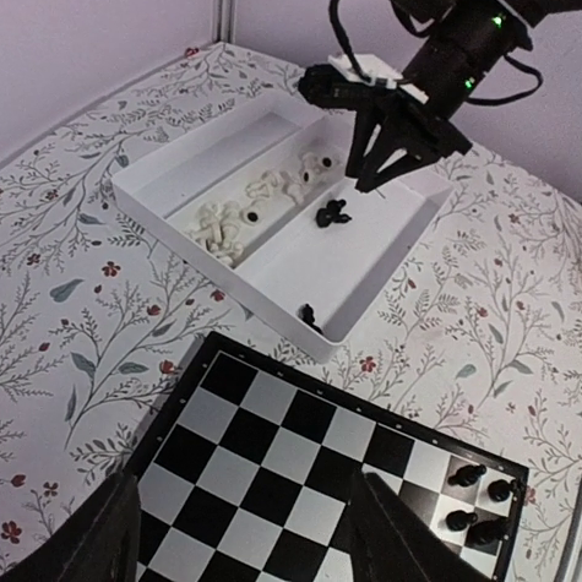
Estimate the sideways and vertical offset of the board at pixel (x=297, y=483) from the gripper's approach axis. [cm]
3.5 cm to the right, 14.0 cm down

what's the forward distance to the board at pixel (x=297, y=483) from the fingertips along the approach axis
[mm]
around 108 mm

